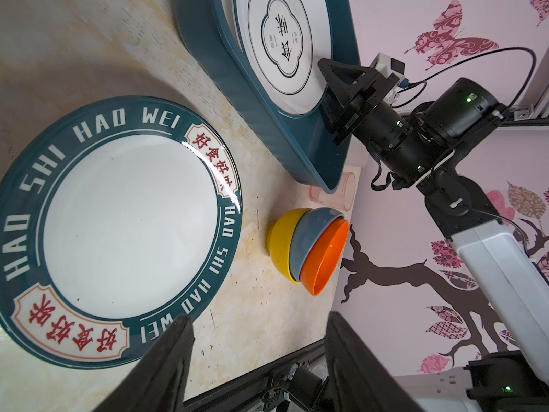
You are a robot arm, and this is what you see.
[request] Between point column 100, row 78 and the grey-blue bowl at column 311, row 232, what's closest to the camera?
[reply] point column 100, row 78
[request] please estimate depth for the yellow bowl at column 280, row 242
Give it in cm.
[reply] around 33.7 cm
[request] Could you tell me how far apart the grey-blue bowl at column 311, row 232 and the orange bowl at column 323, row 256 really are? Give it in cm.
[reply] around 3.3 cm
[request] What's the distance to the orange bowl at column 323, row 256 from the camera position? Give it in cm.
[reply] around 30.0 cm
[request] Could you estimate how far point column 174, row 357 is from the camera? Give it in cm.
[reply] around 7.5 cm
[request] Point column 43, row 374 closer than 30 cm to the lens? True or false?
[reply] true
